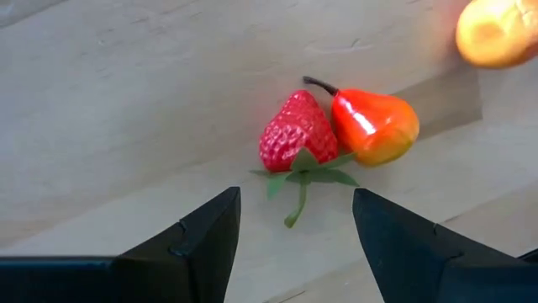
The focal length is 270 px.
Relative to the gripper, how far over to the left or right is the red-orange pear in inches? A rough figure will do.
right 1 inch
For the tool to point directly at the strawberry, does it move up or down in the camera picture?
up
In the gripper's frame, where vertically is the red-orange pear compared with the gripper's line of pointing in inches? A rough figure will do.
up 1 inch
